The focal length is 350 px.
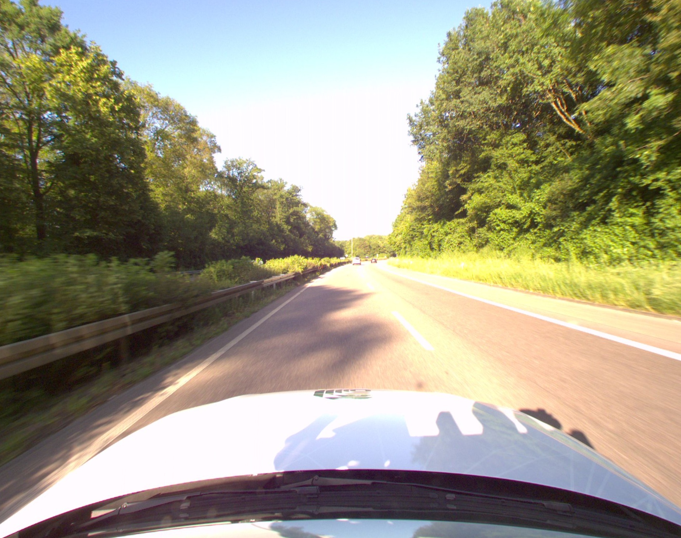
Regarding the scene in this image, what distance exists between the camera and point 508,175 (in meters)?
27.2

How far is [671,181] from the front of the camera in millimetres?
12638

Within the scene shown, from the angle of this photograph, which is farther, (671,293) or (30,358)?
(671,293)

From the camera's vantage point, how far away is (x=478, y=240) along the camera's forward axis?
32.5m

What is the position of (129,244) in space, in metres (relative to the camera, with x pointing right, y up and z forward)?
(-19.41, 2.25, 31.93)

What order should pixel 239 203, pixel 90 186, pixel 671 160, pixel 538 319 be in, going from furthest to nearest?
pixel 239 203 > pixel 90 186 > pixel 671 160 > pixel 538 319

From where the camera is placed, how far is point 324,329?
7637 mm

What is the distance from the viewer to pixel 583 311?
968cm

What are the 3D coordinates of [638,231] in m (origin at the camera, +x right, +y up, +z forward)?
(12.35, 1.56, 14.62)

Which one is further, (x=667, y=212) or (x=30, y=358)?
(x=667, y=212)

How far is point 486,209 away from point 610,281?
18189mm

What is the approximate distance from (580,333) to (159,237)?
3468cm

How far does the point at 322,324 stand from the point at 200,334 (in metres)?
2.63

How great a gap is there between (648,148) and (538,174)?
40.3 ft

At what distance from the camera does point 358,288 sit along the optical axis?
59.2 feet

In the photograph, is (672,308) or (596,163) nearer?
(672,308)

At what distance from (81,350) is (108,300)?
717 mm

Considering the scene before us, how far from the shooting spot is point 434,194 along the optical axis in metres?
47.4

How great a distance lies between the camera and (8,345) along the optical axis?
11.3ft

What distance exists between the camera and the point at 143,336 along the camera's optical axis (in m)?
6.44

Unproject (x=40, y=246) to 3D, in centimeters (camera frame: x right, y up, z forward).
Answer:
(-2156, 158, 2488)

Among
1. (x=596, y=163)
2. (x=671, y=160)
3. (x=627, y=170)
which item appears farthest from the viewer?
(x=596, y=163)

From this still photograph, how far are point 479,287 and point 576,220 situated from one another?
19.3 feet
